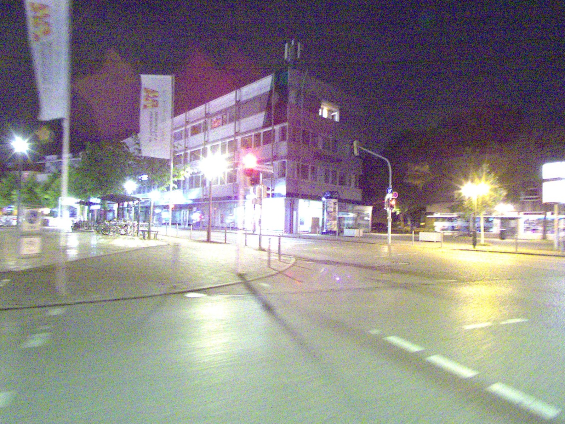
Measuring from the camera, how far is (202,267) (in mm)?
9759

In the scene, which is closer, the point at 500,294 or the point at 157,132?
the point at 500,294

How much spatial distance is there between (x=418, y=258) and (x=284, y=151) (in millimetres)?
22189

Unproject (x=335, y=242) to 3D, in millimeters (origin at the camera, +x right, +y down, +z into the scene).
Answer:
(3343, 1872, 22457)

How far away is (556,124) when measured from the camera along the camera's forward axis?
33403 millimetres

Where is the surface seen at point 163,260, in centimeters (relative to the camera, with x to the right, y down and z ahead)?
(-385, 149, 1107)

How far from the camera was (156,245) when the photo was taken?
14955 mm

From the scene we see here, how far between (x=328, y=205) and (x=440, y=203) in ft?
74.2

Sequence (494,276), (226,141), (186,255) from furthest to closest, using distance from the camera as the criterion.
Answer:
(226,141) → (186,255) → (494,276)

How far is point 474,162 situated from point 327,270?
116 ft

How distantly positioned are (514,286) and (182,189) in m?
44.7

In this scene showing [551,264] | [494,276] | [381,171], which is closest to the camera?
[494,276]

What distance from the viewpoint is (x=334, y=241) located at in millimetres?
23490

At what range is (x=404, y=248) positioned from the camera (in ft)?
63.9

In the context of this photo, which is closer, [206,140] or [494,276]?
[494,276]

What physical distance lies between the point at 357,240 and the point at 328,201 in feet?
32.0

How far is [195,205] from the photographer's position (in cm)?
4956

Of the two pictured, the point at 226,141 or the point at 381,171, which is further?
the point at 381,171

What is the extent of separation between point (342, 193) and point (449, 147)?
32.8 meters

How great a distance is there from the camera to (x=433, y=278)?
9682 mm

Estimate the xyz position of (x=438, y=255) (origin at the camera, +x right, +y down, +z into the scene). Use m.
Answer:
(7.02, 1.89, 15.96)

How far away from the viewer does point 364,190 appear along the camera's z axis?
68715mm

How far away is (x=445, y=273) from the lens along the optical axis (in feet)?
34.7
